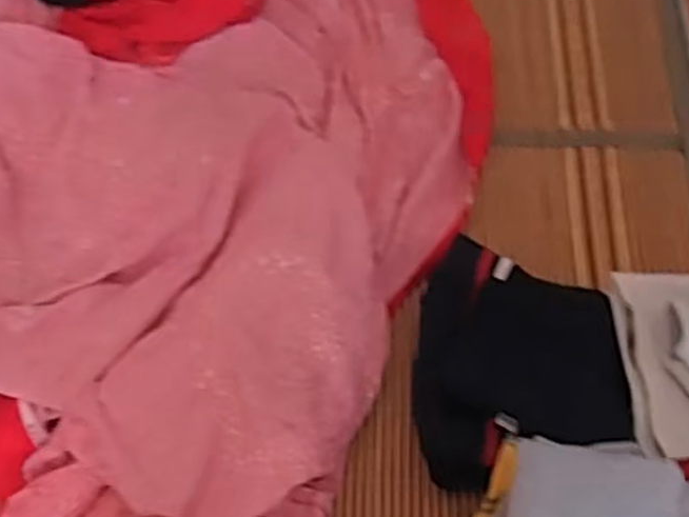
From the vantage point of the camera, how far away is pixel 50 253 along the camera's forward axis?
931 millimetres

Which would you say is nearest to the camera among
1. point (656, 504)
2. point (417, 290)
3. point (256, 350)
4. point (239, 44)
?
point (656, 504)

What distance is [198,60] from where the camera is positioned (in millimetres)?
1080

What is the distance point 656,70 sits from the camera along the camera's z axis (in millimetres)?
1136

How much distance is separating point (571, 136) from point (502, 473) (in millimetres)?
506

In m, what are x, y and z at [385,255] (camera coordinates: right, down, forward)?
(0.043, -0.001, 0.922)

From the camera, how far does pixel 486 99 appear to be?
1078 millimetres

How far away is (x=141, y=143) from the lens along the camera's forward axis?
1.001 m

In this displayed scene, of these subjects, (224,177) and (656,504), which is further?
(224,177)

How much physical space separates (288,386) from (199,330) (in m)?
0.108

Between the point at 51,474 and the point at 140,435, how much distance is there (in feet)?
0.317

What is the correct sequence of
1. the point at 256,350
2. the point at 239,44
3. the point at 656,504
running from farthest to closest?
the point at 239,44 → the point at 256,350 → the point at 656,504

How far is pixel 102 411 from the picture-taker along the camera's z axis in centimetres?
72.1

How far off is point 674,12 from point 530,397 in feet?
2.229

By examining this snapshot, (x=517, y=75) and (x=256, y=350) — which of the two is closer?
(x=256, y=350)

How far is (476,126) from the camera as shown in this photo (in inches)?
41.15

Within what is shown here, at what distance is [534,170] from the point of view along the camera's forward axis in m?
1.025

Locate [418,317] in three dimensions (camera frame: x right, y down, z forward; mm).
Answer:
(79, 66, 905)

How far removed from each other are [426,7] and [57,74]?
0.487m

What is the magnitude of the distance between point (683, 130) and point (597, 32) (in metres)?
0.196

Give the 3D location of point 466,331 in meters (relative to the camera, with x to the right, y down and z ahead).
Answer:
(0.118, 0.073, 0.824)

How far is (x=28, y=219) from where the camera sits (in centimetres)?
95.3

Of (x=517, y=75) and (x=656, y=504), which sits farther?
(x=517, y=75)
